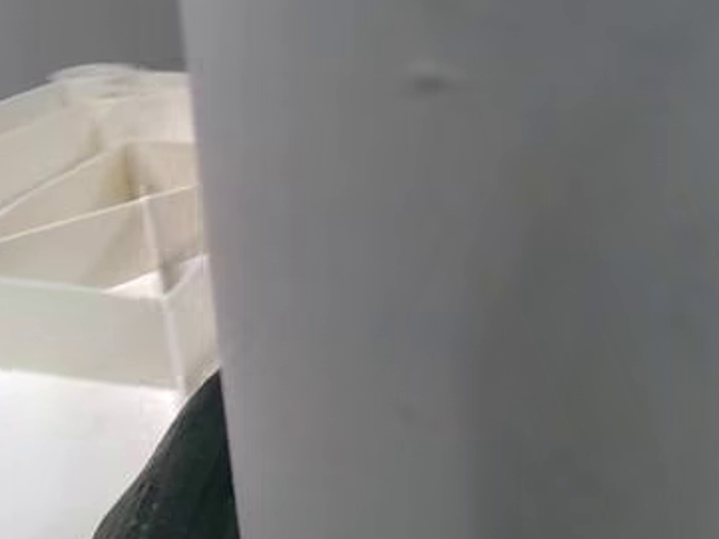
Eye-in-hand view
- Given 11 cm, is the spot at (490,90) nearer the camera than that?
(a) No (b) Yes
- b
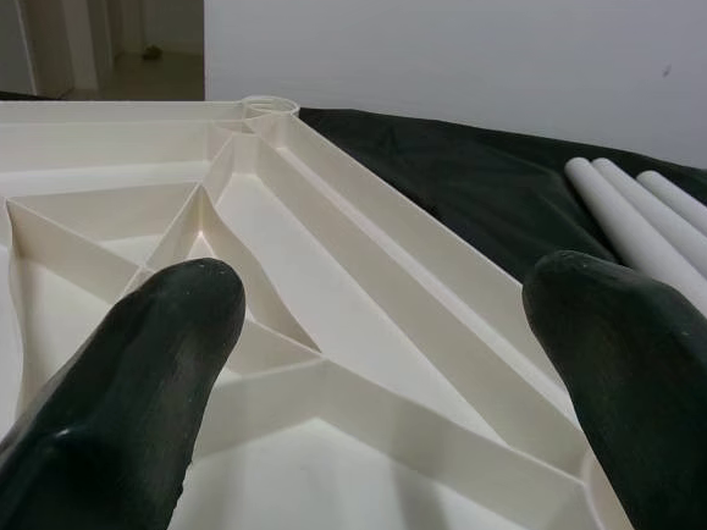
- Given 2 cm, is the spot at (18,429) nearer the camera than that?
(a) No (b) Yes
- a
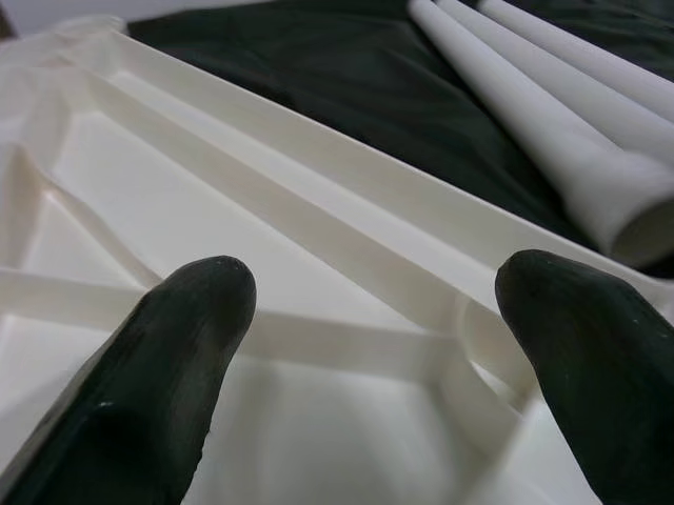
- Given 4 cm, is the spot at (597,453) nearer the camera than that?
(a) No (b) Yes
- a
